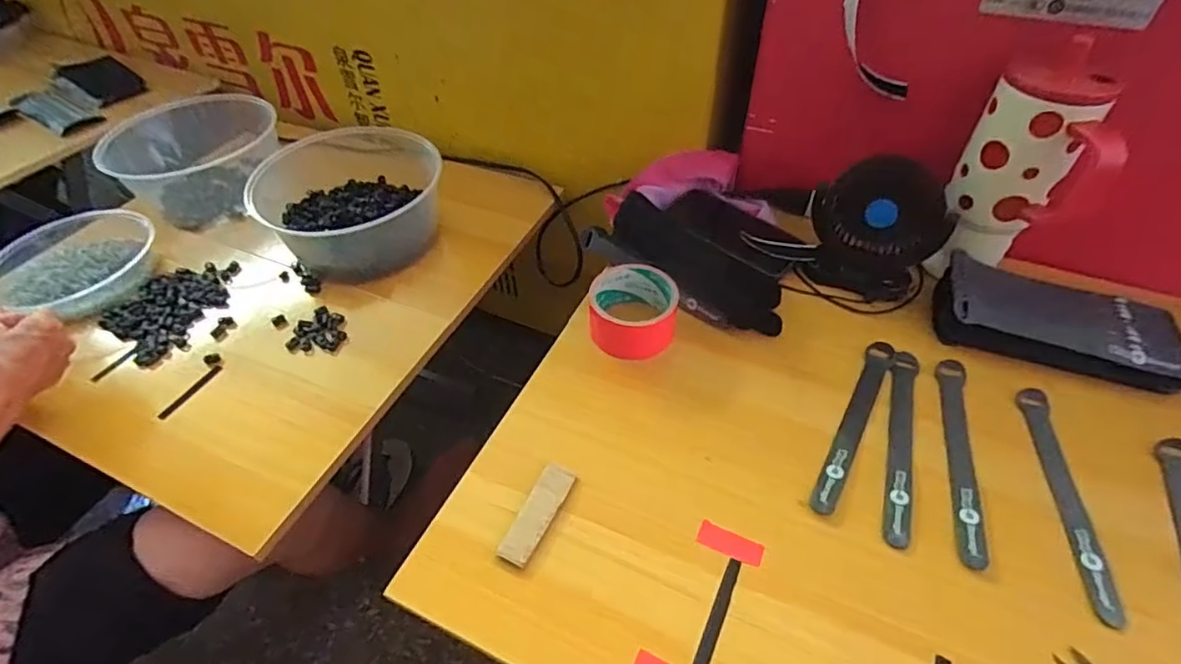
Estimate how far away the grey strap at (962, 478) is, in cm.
47.1
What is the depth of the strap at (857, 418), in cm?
49.1
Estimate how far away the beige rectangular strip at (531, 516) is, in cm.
44.5
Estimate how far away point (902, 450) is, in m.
0.476
